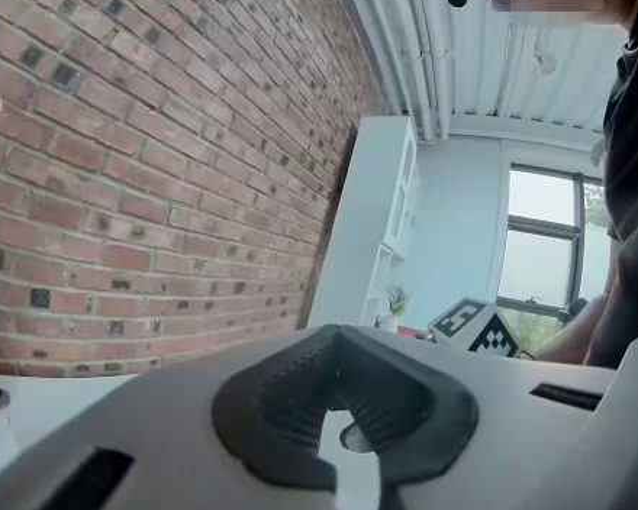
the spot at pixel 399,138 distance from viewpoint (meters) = 0.921
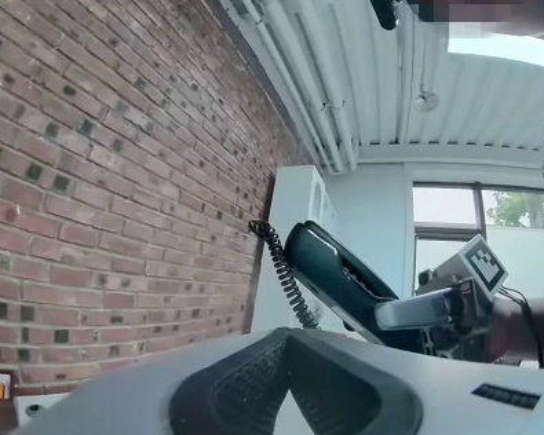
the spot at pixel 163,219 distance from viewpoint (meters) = 0.737
